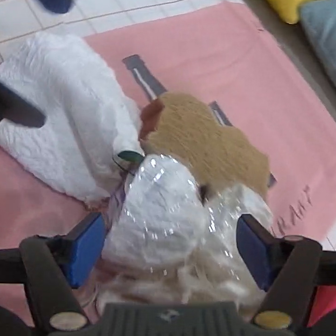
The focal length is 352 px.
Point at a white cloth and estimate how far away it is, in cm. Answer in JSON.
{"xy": [65, 122], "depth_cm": 23.0}
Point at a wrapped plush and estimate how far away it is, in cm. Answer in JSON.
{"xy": [163, 219], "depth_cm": 18.4}
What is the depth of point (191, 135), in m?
0.26
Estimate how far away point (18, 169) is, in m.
0.23
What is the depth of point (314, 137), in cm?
39.4
